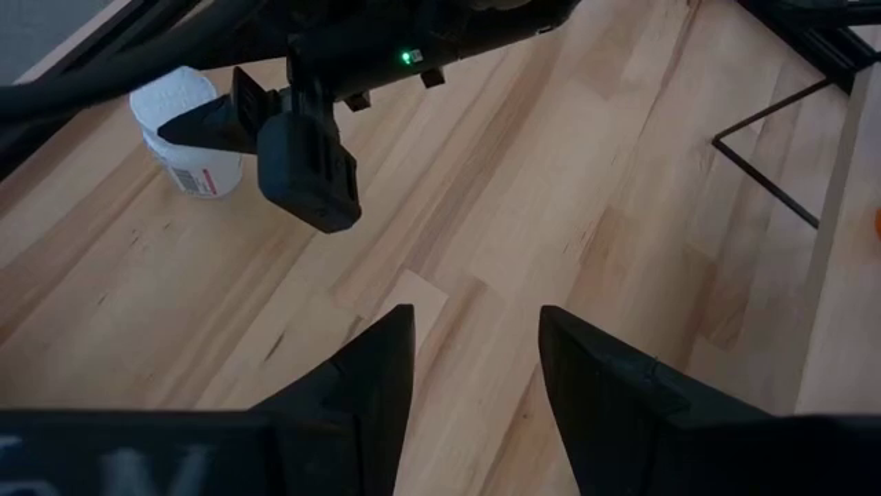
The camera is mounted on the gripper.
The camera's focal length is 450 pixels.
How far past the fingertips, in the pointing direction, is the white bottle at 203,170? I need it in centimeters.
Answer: 18.9
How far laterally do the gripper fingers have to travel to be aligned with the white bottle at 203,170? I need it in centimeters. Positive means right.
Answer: -16.6
